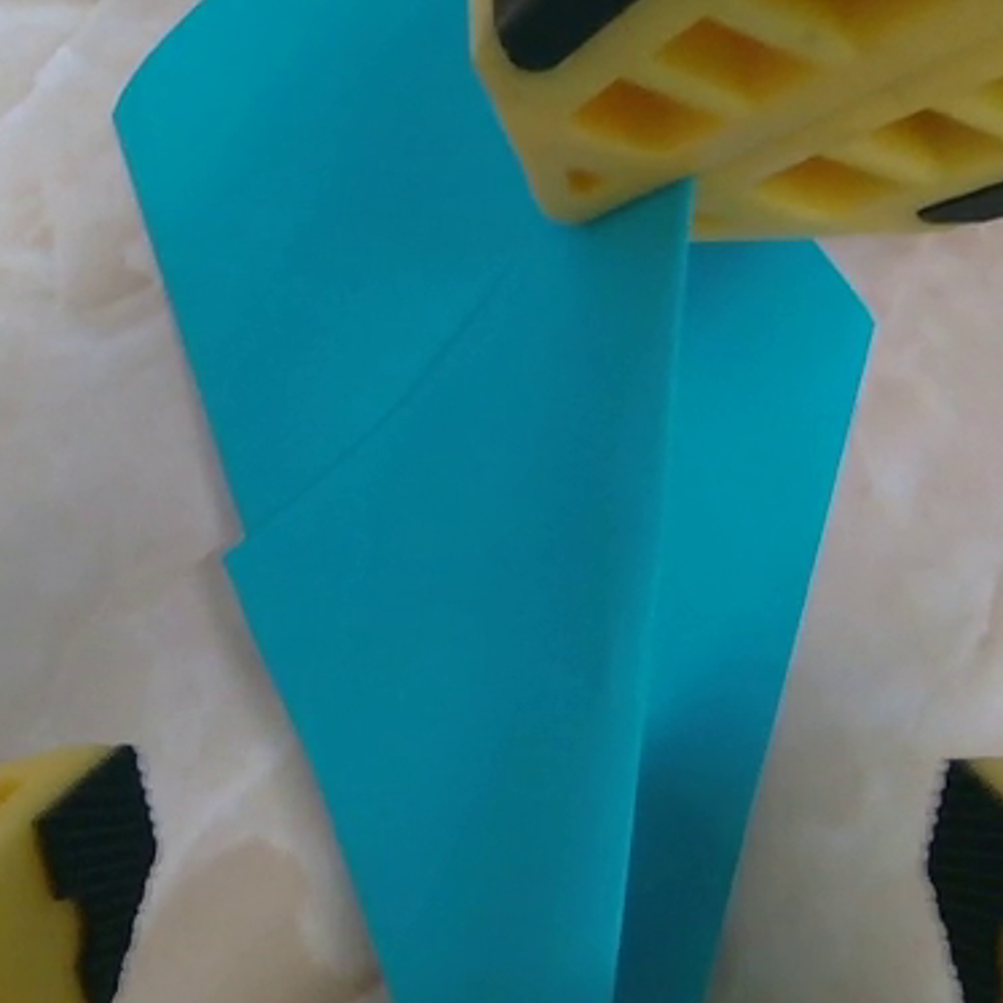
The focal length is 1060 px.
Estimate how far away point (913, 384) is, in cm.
15.6
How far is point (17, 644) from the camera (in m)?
0.145
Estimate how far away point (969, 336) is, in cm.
16.0
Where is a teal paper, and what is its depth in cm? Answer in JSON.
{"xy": [446, 639], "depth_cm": 12.6}
